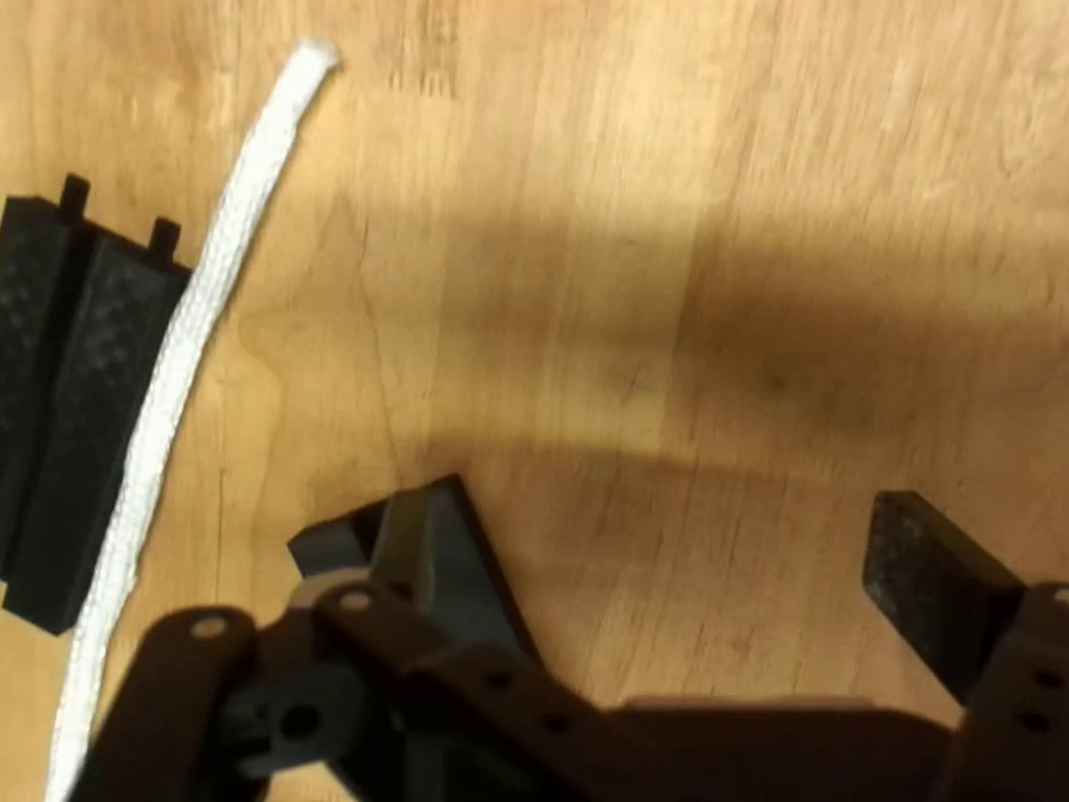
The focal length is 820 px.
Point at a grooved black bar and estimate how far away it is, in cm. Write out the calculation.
Position in the image: (136, 282)
Endpoints: (52, 409), (130, 433)
Apparent span = √((130 − 52)² + (433 − 409)²) = 82 px
Actual span ≈ 3.0 cm
Depth = focal length × actual span / apparent span = 820 × 3.0 / 82 = 30.0 cm
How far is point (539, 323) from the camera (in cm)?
26.4
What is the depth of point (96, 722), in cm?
33.7
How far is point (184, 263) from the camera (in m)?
0.282
